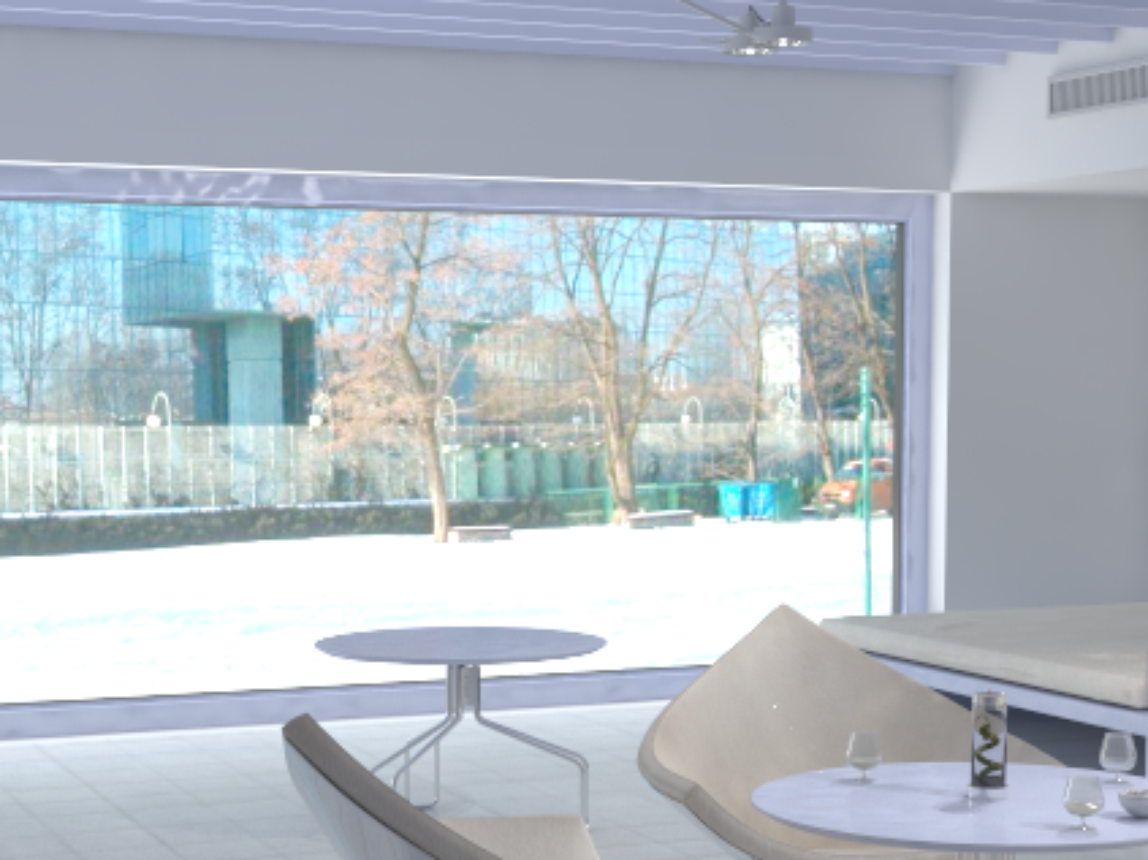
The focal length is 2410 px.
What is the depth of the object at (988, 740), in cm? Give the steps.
Endpoints: (989, 689), (988, 791)
True size ≈ 18.3 cm
Size in the image = √((989 − 988)² + (791 − 689)²) = 102 px
Distance = focal length × true size ÷ size in the image = 2410 × 18.3 ÷ 102 = 432.4 cm
